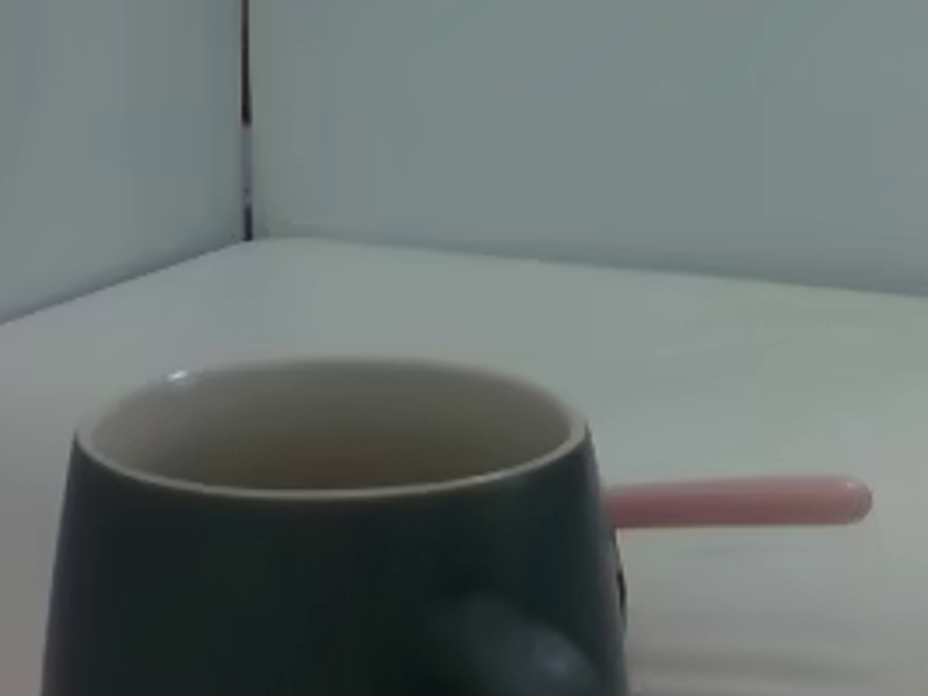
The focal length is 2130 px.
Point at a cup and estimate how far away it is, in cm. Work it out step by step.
Location: (337, 627)
Edges: (50, 624), (618, 624)
Span in pixels = 618 - 50 = 568 px
Actual span ≈ 7.9 cm
Distance = focal length × actual span / span in pixels = 2130 × 7.9 / 568 = 29.6 cm
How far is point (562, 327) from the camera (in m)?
0.76
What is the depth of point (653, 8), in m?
0.84
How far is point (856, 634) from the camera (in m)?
0.47
